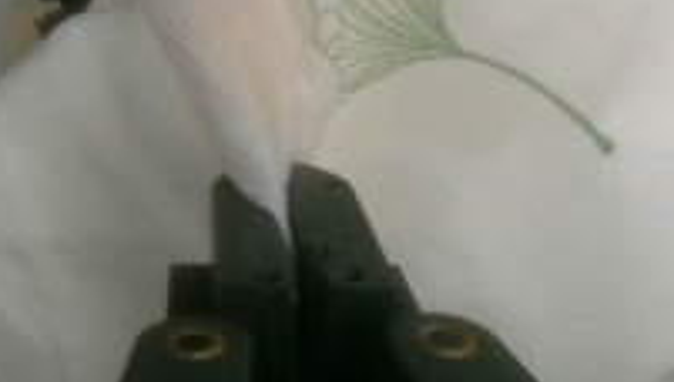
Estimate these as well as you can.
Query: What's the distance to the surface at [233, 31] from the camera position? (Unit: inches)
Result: 4.3 inches
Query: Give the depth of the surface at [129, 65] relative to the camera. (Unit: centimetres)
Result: 13.1 centimetres
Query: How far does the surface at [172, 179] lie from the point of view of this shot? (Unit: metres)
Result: 0.130 metres
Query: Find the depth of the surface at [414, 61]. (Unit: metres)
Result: 0.173 metres
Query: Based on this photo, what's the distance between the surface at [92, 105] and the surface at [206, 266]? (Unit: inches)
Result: 2.3 inches
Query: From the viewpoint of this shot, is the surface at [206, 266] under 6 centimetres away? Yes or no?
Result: no
